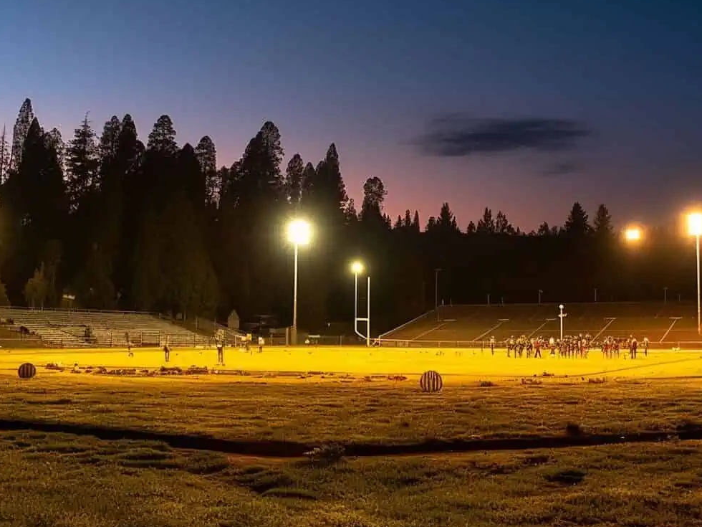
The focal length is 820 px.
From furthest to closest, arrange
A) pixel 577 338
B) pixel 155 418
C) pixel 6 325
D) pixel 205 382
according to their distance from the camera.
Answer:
pixel 6 325, pixel 577 338, pixel 205 382, pixel 155 418

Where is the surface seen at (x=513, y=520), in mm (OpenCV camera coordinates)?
(1757, 2774, 8765)

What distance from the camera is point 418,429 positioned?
15.0m

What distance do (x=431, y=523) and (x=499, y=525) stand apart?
72 cm

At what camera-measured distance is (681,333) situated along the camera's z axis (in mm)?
75415

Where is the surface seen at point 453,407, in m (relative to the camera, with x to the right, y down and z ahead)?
(2.28, 3.19, 18.11)

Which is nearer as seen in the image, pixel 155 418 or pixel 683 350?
pixel 155 418

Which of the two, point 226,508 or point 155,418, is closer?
point 226,508

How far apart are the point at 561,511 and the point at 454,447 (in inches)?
180

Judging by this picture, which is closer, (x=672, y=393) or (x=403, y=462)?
(x=403, y=462)

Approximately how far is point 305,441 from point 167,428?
2.99m

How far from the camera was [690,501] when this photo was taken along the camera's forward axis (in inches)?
375

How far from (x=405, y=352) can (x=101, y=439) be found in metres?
46.6

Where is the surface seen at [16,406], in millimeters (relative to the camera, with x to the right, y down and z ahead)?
(-7463, 3204, 18758)

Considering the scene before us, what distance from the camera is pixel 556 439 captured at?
14.2m

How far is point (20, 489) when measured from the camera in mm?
10585

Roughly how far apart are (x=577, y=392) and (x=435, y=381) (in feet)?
12.4

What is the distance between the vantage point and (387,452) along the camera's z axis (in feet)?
43.8

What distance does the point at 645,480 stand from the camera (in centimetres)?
1075

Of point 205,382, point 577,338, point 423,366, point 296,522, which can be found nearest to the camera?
point 296,522

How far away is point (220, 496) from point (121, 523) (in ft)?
5.29

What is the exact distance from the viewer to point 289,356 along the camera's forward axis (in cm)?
4936

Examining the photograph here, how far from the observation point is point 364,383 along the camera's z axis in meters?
25.5
